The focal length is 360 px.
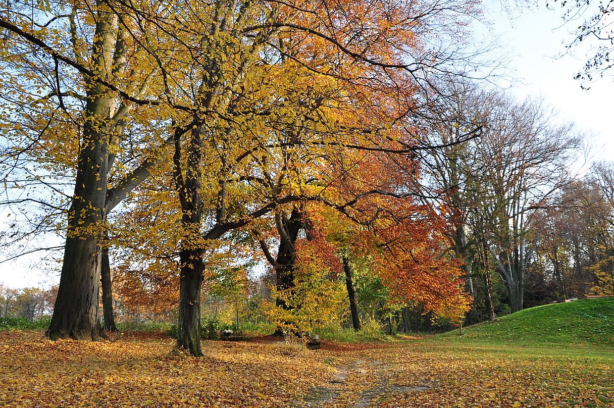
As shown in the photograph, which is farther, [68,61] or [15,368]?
[15,368]

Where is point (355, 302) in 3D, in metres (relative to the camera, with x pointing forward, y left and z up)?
(22.16, -3.00, -6.07)

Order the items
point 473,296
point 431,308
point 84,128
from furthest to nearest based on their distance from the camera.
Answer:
1. point 473,296
2. point 431,308
3. point 84,128

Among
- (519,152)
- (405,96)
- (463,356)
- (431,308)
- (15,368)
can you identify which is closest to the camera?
(405,96)

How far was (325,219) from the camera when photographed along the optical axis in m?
14.0

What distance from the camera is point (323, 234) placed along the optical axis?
1480cm

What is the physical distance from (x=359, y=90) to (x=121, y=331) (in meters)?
14.9

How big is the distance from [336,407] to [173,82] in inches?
219

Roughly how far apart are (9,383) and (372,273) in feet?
50.8

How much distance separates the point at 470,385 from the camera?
6.28 metres

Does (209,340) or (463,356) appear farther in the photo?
(209,340)

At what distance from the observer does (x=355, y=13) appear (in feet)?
18.3

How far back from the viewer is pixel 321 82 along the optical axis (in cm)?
930

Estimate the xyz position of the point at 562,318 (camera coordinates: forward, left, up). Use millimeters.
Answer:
(17516, -12404, -5582)

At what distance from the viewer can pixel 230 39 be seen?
4953mm

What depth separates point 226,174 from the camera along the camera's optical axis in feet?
27.1

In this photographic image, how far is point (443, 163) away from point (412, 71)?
1.36 m

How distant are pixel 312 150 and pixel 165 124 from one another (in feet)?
14.3

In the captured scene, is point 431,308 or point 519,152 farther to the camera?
point 519,152

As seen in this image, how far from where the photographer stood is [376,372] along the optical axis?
9141 millimetres

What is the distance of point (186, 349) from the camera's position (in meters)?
8.15

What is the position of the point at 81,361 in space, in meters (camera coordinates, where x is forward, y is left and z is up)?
(6.93, 4.34, -3.04)

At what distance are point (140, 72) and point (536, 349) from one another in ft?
52.3
